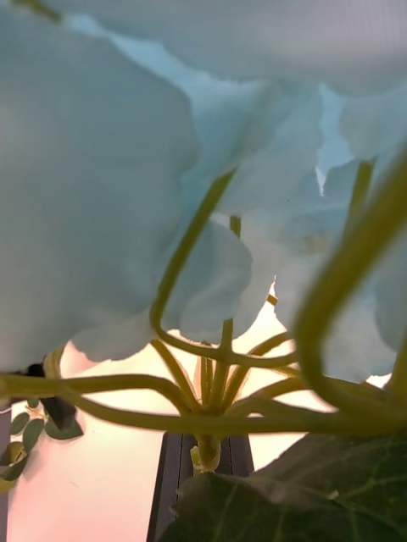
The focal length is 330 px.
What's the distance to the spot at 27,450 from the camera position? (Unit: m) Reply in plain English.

The range from the camera to the spot at 27,450 is 0.532 meters.

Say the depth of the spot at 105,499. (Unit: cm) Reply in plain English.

The spot at 105,499 has a depth from the camera of 45.2 centimeters.

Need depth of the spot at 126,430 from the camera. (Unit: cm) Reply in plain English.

The range from the camera to the spot at 126,430 is 50.7 centimeters.

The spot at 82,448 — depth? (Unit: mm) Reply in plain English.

In this image, the depth of the spot at 82,448 is roughly 513 millimeters.

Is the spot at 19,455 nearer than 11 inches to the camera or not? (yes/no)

No.

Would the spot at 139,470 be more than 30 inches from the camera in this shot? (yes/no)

No.

